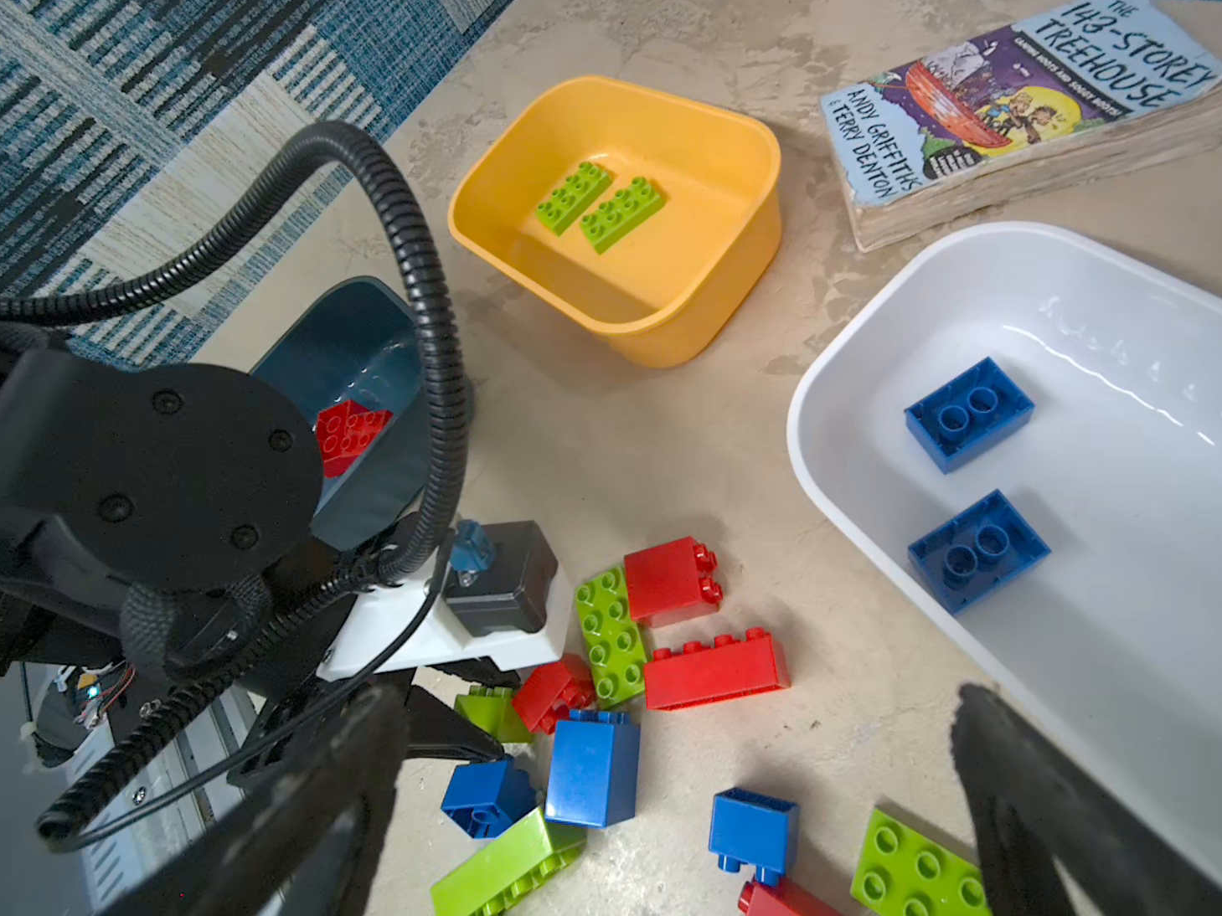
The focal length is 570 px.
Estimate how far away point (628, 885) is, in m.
0.266
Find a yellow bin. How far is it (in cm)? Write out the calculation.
Pixel: (624, 285)
Endpoints: (556, 308), (697, 102)
Span in the image = √((697 − 556)² + (308 − 102)²) = 250 px
Actual span ≈ 17.5 cm
Depth = focal length × actual span ÷ span in the image = 570 × 17.5 ÷ 250 = 39.9 cm
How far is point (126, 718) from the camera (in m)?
0.400
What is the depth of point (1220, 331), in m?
0.227
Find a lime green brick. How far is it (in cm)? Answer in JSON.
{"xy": [915, 879], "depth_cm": 22.9}
